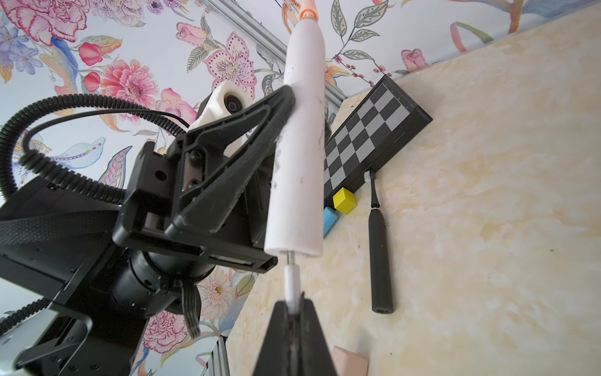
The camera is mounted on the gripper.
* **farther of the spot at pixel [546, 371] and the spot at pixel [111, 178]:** spot at pixel [111, 178]
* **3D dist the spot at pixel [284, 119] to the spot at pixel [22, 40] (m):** 0.717
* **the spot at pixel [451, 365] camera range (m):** 0.231
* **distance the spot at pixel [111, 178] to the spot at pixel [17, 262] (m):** 0.520
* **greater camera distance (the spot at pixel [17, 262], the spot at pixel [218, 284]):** spot at pixel [218, 284]
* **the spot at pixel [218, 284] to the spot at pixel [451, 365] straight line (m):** 0.588
